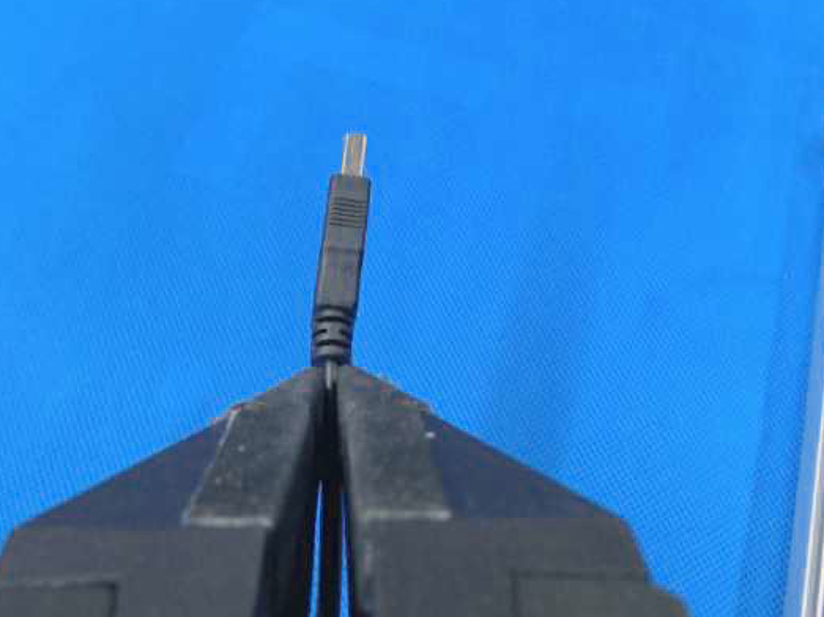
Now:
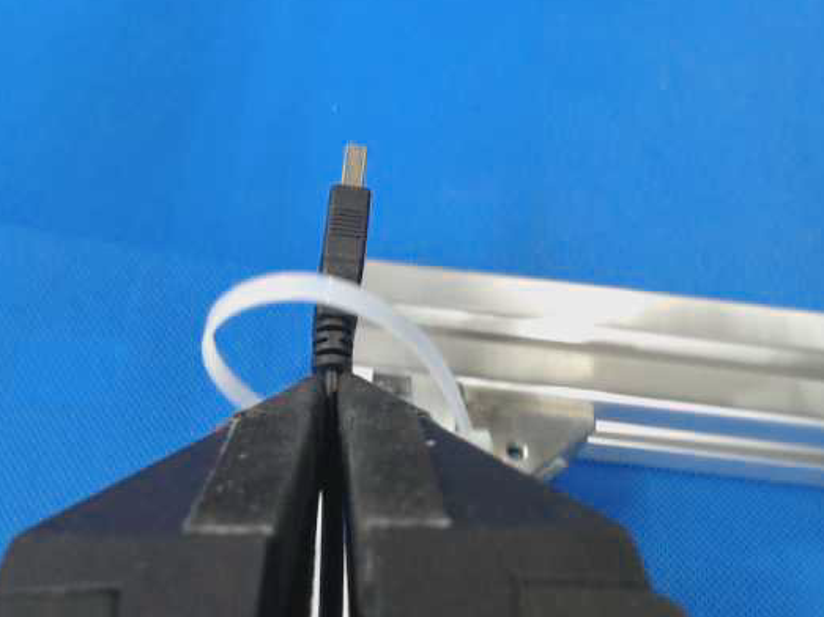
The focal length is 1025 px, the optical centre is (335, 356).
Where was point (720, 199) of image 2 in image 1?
out of view
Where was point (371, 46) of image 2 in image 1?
out of view
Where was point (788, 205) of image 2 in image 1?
out of view
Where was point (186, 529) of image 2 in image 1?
on the gripper
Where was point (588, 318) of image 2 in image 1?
out of view
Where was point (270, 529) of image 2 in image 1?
on the gripper
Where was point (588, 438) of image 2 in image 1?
out of view
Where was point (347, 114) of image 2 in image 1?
out of view
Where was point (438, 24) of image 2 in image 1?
out of view
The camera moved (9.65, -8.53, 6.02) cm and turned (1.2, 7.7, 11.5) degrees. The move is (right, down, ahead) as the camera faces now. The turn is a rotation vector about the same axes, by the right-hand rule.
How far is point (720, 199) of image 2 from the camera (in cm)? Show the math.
Same point in image 1: out of view, so can't triangulate
Depth: about 24.2 cm
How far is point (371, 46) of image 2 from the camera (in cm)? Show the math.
Same point in image 1: out of view, so can't triangulate
Depth: about 26.5 cm
